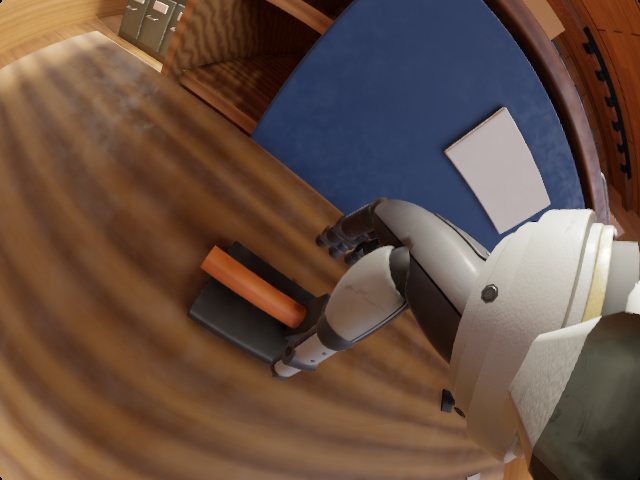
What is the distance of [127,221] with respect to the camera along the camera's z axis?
0.16 meters

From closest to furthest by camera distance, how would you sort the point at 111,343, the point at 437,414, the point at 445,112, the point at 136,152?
1. the point at 111,343
2. the point at 136,152
3. the point at 437,414
4. the point at 445,112

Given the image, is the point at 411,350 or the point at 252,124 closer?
the point at 411,350

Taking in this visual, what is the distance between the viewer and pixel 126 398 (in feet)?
0.33

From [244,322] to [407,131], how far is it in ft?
1.30

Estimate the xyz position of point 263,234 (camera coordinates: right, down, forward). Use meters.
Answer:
(-0.059, -0.006, 0.246)

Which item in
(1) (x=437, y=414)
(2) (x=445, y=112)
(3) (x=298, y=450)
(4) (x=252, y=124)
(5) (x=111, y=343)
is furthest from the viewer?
(4) (x=252, y=124)

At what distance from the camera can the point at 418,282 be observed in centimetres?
6.4

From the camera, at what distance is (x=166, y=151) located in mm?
210

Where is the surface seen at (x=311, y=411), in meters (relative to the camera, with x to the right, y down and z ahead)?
(-0.008, 0.159, 0.183)

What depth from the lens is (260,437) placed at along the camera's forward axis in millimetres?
145

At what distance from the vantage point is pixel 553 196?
340 mm

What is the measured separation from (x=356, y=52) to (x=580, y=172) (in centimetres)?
55.3

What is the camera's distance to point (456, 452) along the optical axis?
0.26 m

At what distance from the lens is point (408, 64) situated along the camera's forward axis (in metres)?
0.30

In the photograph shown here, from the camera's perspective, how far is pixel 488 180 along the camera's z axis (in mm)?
376

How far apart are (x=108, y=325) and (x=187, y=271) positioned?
0.269 ft

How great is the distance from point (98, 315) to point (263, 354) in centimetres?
13.5

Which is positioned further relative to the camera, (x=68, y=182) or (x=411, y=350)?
(x=411, y=350)

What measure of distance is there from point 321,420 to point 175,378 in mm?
137

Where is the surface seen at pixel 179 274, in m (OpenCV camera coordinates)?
(-0.116, 0.028, 0.173)

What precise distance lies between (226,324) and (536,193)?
0.57 m

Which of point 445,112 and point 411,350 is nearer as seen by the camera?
point 411,350
